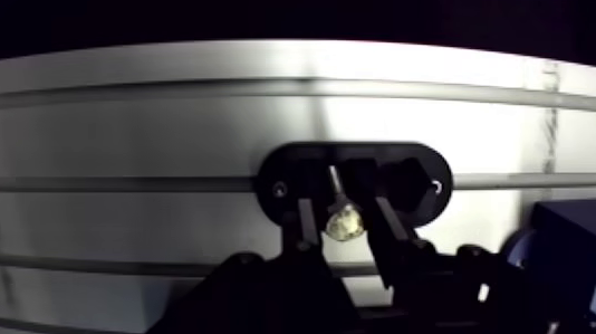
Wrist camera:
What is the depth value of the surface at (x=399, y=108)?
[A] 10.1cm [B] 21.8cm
[B]
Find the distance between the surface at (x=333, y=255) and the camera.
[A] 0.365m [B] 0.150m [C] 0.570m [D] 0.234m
[D]
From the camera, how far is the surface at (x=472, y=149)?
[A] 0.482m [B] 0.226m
[B]
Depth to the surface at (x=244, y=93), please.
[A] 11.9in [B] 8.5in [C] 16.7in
[B]
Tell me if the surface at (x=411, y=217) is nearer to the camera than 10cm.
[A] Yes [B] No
[B]
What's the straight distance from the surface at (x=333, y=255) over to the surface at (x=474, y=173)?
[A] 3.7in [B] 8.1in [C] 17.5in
[A]
